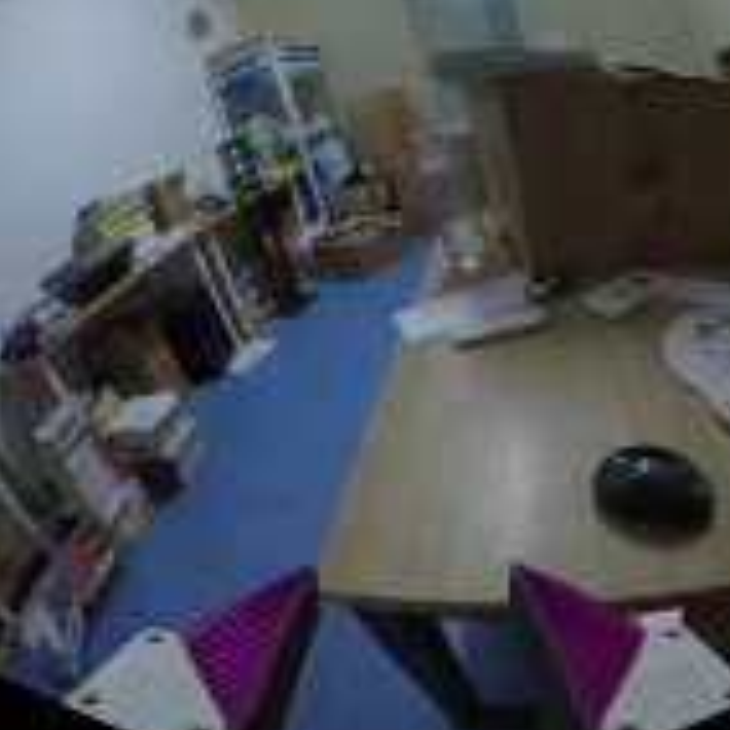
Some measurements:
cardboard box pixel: (609, 167)
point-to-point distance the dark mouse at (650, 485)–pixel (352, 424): 56.8 inches
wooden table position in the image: (521, 444)
